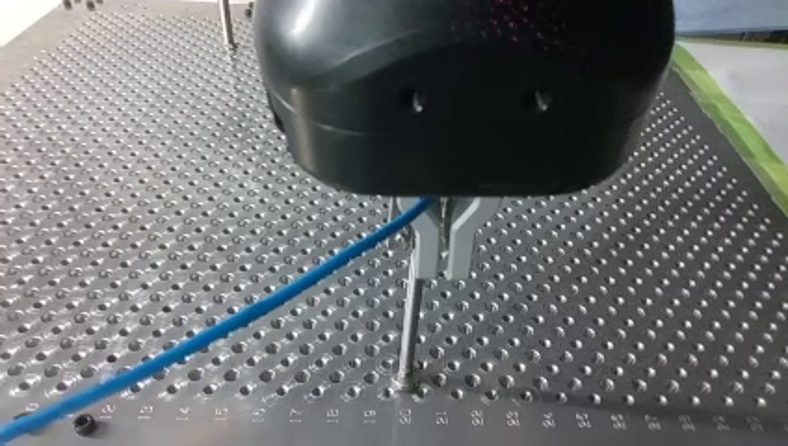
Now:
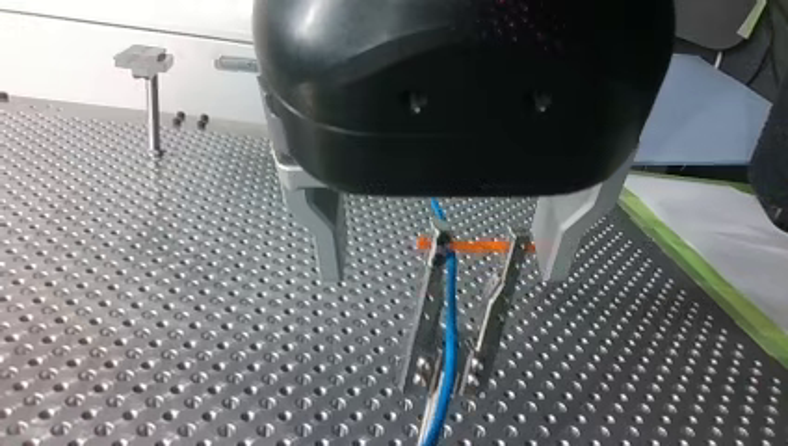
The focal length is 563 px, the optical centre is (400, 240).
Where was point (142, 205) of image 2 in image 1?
[220, 97]
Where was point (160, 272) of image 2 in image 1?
[236, 156]
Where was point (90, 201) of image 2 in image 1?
[176, 95]
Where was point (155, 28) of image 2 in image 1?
out of view
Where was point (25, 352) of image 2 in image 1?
[136, 220]
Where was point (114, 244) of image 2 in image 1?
[198, 133]
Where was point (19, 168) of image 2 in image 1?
[118, 67]
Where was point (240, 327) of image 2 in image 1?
[299, 202]
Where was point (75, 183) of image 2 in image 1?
[164, 78]
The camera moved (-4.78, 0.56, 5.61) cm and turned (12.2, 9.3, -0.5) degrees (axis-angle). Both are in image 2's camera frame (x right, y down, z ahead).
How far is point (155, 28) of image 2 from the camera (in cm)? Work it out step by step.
Match in image 1: out of view, so can't triangulate
Estimated depth ≈ 113.8 cm
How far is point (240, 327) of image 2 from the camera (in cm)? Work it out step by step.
Match in image 1: (299, 202)
Lens distortion: small
Without the rotation = (299, 202) rotated by (-12.2, -9.3, 0.5) degrees = (199, 322)
Parallax in x = 199 - 240 = -41 px
Pixels from centre = 199 - 400 = -201 px
Depth = (focal length * move right - pixels from centre * move ahead) / parallax = (563 * (-4.78) - (-201) * 5.61) / (-41) = (-2691.14 - (-1127.61)) / (-41) = -1563.53 / (-41) = 38.1 cm
